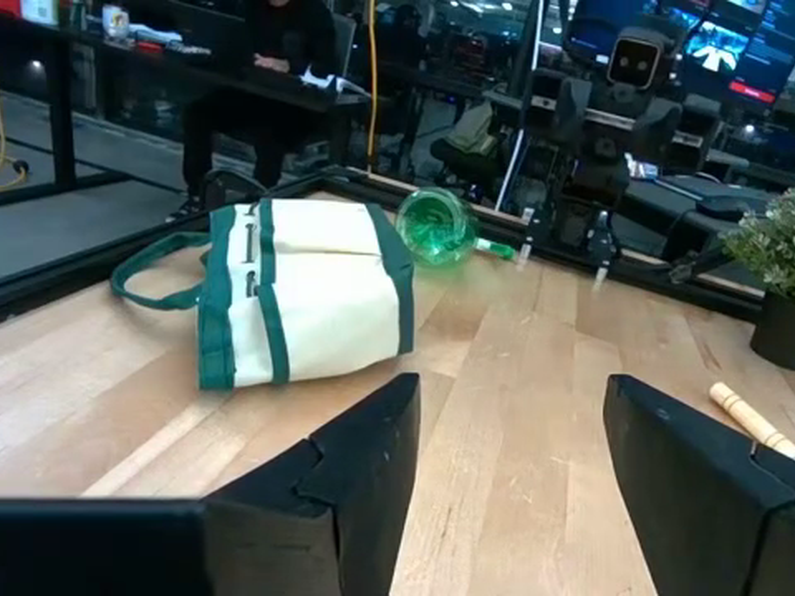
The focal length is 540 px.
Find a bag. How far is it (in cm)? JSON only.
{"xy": [303, 295], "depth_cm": 35.3}
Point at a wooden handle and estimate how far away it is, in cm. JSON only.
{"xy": [749, 419], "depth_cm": 46.5}
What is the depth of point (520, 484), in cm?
33.8
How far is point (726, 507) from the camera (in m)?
0.07
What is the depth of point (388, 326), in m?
0.38
